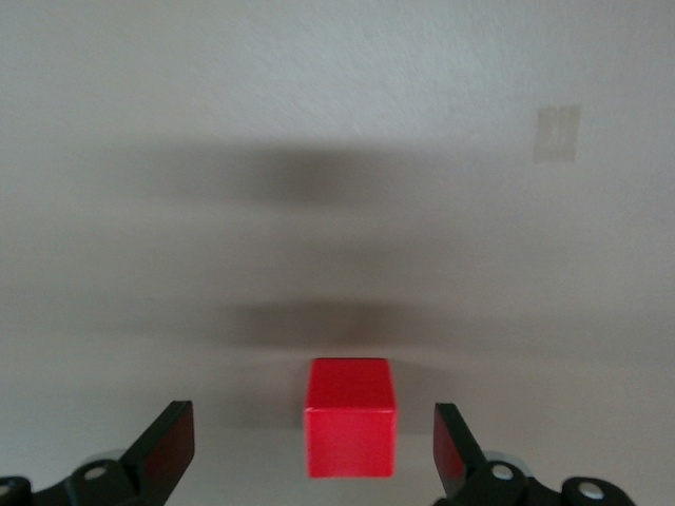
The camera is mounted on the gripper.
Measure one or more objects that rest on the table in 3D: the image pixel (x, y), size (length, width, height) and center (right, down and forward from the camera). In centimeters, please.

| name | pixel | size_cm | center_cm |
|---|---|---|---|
| red cube | [350, 409] | [4.8, 4.4, 5.1] | [0.7, 9.2, 23.9] |

